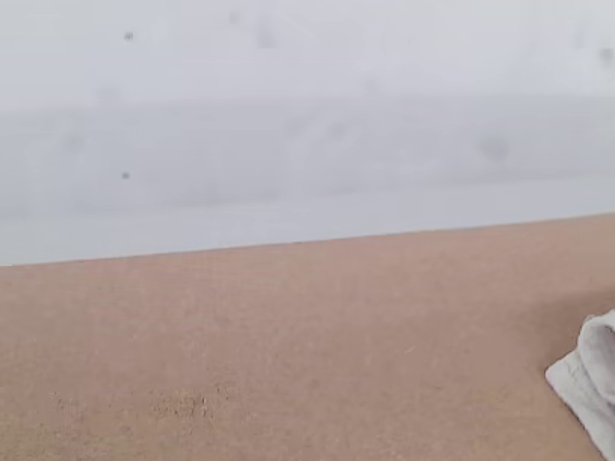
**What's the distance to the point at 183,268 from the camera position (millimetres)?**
460 mm

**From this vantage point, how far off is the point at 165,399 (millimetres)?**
376 mm

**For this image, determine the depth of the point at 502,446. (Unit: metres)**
0.374 m

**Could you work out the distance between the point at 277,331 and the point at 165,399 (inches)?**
3.0 in

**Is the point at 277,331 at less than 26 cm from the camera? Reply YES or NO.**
NO

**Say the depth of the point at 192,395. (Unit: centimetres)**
38.1 cm

